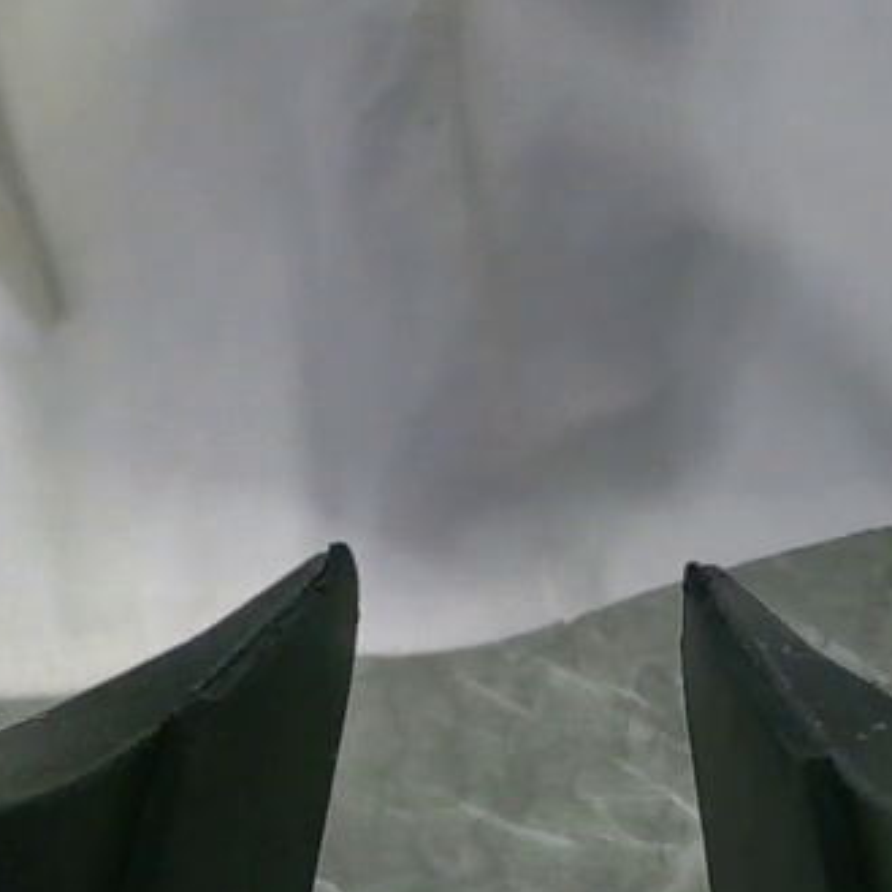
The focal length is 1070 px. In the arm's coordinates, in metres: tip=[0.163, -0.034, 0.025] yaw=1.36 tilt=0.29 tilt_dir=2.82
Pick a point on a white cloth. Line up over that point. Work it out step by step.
White cloth: pixel (646, 155)
Going straight down, the gripper lands at: (519, 490)
Gap right in the picture ≈ 0.017 m
Gap up in the picture ≈ 0.053 m
Picture right, in the arm's axes = (cos(yaw), sin(yaw)) = (cos(1.36), sin(1.36)) = (0.209, 0.978)
Picture up, in the arm's axes = (-sin(yaw), cos(yaw)) = (-0.978, 0.209)
Move = gap right × picture right + gap up × picture up = 0.017 × (0.209, 0.978) + 0.053 × (-0.978, 0.209) = (-0.048, 0.028) m
Goal = tip + move = (0.163, -0.034) + (-0.048, 0.028) = (0.115, -0.006) m
Length of the move = √((-0.048)² + 0.028²) = 0.056 m
Already lined up (within 0.02 m)? 0.056 ≥ 0.02, so no
